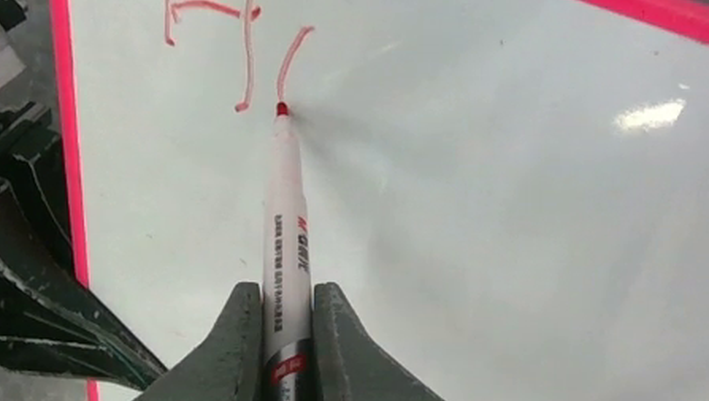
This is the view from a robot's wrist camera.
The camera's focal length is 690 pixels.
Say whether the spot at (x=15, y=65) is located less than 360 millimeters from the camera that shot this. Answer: yes
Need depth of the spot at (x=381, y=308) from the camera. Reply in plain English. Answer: The depth of the spot at (x=381, y=308) is 221 millimeters.
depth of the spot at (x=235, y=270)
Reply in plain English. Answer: The estimated depth of the spot at (x=235, y=270) from the camera is 233 millimeters.
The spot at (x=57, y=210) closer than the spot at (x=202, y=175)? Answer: no
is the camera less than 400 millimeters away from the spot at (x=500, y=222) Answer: yes
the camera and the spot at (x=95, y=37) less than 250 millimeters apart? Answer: yes
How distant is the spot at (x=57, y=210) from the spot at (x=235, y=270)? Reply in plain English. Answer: In the real scene, the spot at (x=235, y=270) and the spot at (x=57, y=210) are separated by 81 millimeters, point to point.
